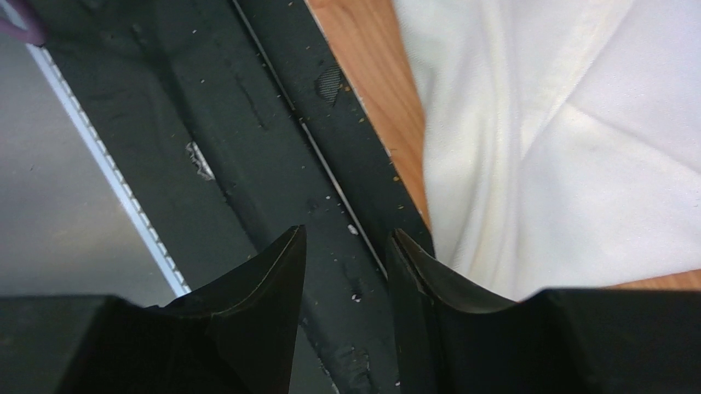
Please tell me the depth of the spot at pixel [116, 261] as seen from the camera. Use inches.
roughly 9.4 inches
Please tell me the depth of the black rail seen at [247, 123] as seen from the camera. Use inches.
roughly 8.5 inches
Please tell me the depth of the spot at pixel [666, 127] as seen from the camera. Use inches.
roughly 7.3 inches
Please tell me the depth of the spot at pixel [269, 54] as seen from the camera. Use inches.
roughly 8.9 inches
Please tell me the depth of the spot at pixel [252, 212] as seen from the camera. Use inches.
roughly 8.7 inches
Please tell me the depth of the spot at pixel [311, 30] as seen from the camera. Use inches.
roughly 8.6 inches
